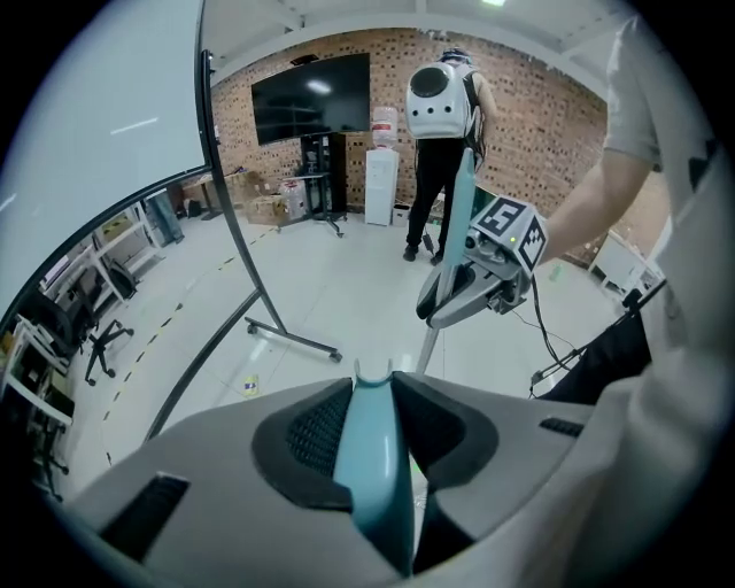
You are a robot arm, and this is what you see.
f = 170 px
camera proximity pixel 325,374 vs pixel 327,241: Pixel 325,374.
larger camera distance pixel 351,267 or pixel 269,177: Pixel 269,177.
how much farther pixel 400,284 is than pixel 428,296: 1.02 meters.
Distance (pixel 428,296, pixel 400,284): 1.04 meters.
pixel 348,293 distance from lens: 1.16 meters.
